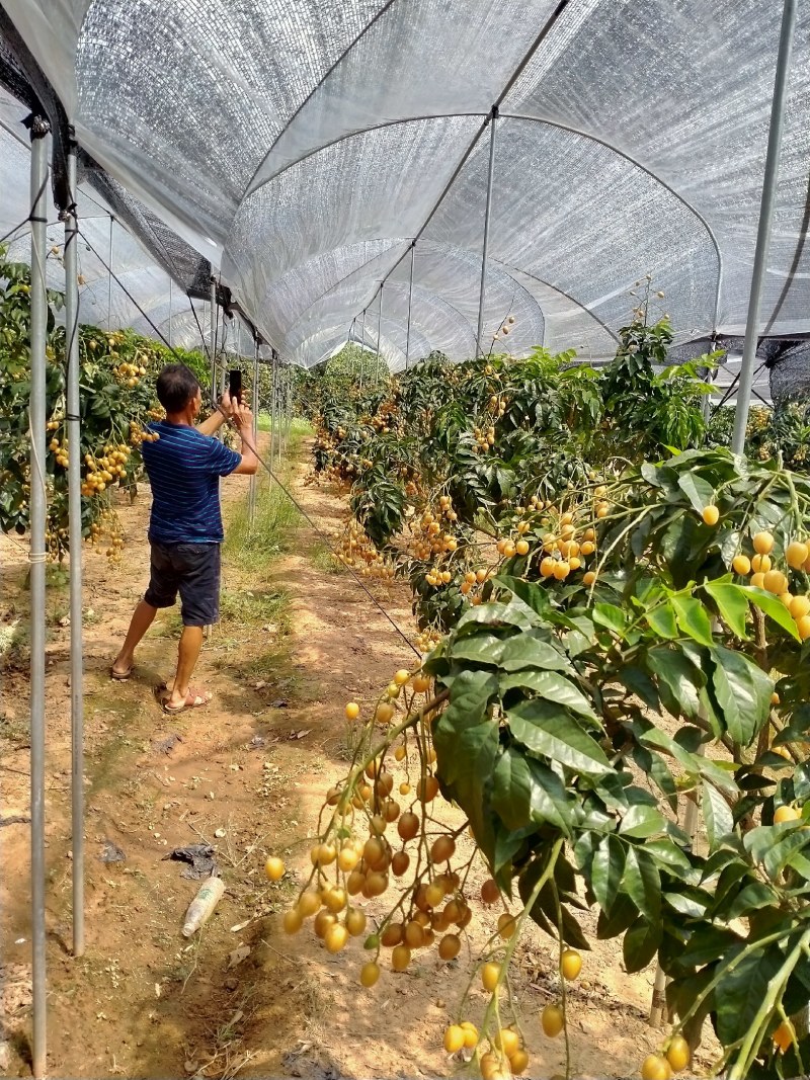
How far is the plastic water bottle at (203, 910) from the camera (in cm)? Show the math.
Opposite edges: (220, 877), (184, 936)
Physical span ≈ 20.3 cm
Span in the image = sqrt((220 - 184)^2 + (936 - 877)^2) = 69 px
Focal length ≈ 750 px
Depth = focal length * physical span / span in the image = 750 * 20.3 / 69 = 220.7 cm
